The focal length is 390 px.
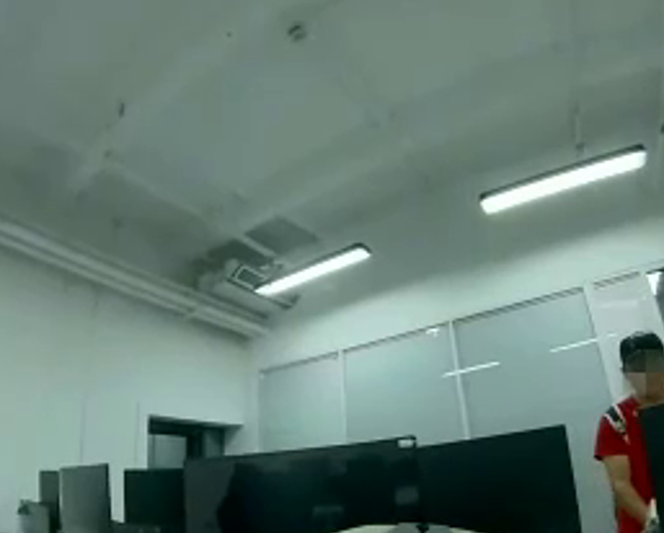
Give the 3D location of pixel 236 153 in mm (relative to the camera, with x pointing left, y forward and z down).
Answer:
(783, 3276, -912)

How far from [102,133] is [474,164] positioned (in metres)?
2.919

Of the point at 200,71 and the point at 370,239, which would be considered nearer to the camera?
the point at 200,71

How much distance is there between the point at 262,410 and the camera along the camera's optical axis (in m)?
4.113

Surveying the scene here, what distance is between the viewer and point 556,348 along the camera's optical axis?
252.5cm

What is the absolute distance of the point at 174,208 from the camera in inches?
143.89

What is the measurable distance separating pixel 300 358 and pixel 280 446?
3.042 ft

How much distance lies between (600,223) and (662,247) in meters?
0.533

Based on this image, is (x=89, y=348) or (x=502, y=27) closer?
(x=502, y=27)

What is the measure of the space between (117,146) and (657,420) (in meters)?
3.254

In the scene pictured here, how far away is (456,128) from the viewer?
2705mm

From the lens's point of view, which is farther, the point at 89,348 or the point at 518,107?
the point at 89,348

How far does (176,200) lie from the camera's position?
2926 mm

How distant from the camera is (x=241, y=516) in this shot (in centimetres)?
68.6

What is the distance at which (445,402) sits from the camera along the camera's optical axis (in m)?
2.906

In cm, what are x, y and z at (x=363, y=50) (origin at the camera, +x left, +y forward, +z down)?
(-14.9, 244.8, -138.7)

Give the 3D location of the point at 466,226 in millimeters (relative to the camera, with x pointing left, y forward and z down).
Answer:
(-1196, 3434, -390)

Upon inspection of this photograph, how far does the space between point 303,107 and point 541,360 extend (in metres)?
2.560

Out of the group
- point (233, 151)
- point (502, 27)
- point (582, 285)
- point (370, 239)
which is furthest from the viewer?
point (370, 239)

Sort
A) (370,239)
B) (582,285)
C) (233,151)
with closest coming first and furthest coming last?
(582,285) < (233,151) < (370,239)

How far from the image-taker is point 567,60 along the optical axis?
224.8cm

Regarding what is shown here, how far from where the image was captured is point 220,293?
13.670 ft

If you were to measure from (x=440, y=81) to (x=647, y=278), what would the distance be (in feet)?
6.847
